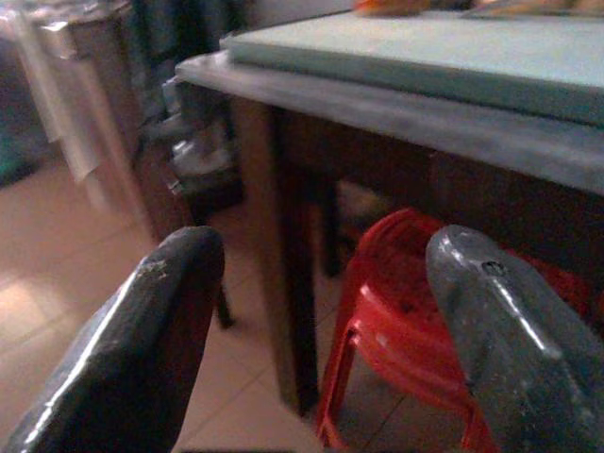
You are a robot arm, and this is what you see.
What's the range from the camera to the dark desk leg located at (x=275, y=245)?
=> 551 millimeters
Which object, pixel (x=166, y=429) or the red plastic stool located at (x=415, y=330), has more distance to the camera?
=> The red plastic stool located at (x=415, y=330)
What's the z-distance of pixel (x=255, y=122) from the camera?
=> 422 millimeters
